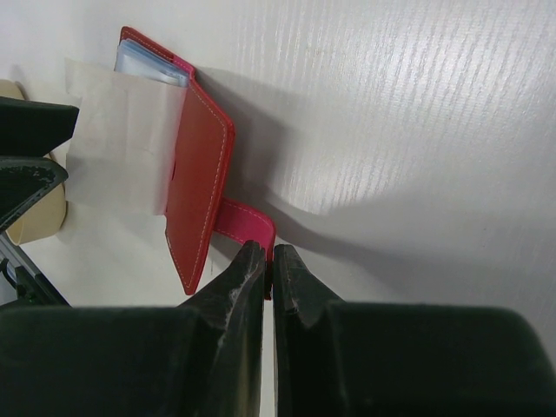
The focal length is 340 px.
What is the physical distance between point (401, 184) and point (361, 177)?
0.057 feet

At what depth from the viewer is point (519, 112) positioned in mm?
108

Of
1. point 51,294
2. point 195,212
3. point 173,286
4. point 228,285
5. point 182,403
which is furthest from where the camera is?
point 51,294

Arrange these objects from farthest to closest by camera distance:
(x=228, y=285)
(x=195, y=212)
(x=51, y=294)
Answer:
(x=51, y=294) > (x=195, y=212) > (x=228, y=285)

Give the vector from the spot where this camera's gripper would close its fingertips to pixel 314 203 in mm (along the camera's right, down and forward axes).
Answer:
(21, -24, 15)

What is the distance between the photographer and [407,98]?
0.417 feet

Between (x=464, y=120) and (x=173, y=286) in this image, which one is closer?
(x=464, y=120)

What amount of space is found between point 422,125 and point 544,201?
4.7cm

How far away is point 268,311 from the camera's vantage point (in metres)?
0.201

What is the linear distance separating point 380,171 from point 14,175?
185 mm

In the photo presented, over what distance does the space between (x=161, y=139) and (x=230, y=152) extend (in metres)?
0.069

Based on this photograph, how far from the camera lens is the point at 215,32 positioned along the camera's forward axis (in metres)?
0.177

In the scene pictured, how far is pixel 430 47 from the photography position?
0.119m

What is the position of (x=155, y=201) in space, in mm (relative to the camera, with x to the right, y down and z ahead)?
(-75, -8, 212)

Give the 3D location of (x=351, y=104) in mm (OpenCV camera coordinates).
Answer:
(32, -46, 141)

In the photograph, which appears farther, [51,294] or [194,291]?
[51,294]

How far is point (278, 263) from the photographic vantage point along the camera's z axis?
112 millimetres

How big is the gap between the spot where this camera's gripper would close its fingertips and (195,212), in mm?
51

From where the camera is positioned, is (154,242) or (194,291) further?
(154,242)

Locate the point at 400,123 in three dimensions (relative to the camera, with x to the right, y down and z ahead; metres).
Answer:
(0.049, -0.035, 0.131)

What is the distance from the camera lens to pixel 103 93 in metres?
0.189

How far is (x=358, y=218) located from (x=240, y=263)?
6.5cm

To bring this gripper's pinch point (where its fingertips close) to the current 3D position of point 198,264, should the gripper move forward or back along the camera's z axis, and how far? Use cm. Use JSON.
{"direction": "forward", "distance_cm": 2.7}

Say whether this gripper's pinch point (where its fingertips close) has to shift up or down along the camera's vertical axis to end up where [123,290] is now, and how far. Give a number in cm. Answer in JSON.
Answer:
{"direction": "down", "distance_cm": 5.2}

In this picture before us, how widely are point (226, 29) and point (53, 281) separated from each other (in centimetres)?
42.5

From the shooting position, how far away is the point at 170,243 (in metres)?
0.209

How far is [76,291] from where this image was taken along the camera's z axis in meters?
0.396
